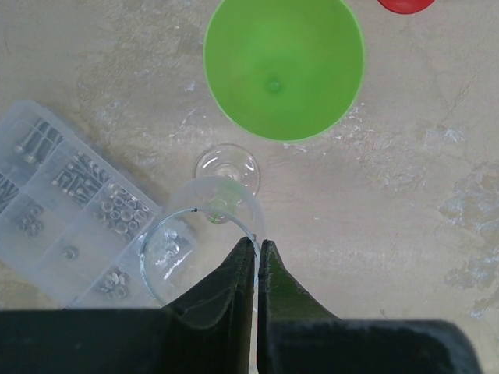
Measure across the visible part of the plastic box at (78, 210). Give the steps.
Real span ≈ 13.8 cm
Edges: (25, 276), (115, 166)
Span in the image = √((115 − 25)² + (276 − 166)²) = 142 px
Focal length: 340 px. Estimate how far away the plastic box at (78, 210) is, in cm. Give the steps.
Depth = focal length × real span ÷ span in the image = 340 × 13.8 ÷ 142 = 33.0 cm
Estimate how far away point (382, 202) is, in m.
0.358
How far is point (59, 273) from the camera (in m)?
0.342
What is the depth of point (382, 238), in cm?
36.5
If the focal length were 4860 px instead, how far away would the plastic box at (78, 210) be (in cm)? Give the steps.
Depth = focal length × real span ÷ span in the image = 4860 × 13.8 ÷ 142 = 472.3 cm
